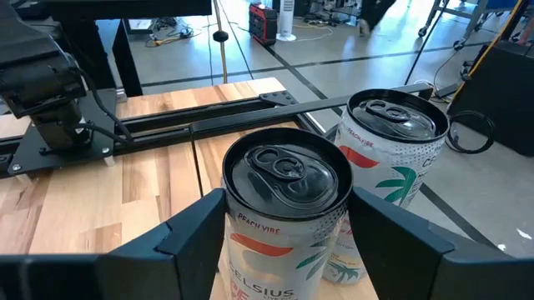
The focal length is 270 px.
[INFO] the white can @ (288, 191) L-R distance from jaws: Left by 0.1 centimetres
[INFO] the white can @ (288, 191) z distance from camera: 10.6 centimetres
